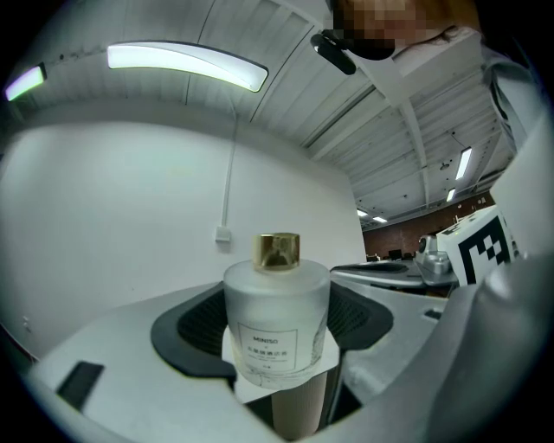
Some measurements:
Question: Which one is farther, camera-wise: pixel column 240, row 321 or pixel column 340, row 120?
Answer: It's pixel column 340, row 120.

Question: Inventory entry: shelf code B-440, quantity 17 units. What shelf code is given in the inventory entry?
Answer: The shelf code is B-440.

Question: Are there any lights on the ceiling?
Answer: Yes, there are long lit lights on the ceiling.

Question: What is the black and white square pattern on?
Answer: The black and white pattern is on a white block-like object at the right.

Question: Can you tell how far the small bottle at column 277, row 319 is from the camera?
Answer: I'd say 0.05 metres.

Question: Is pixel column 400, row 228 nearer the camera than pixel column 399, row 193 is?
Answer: No

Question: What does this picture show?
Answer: A wide-angle view from a gripper shows a frosted bottle with a shiny gold cap in front of a white wall, in a large room with a metal ceiling and strip lights.

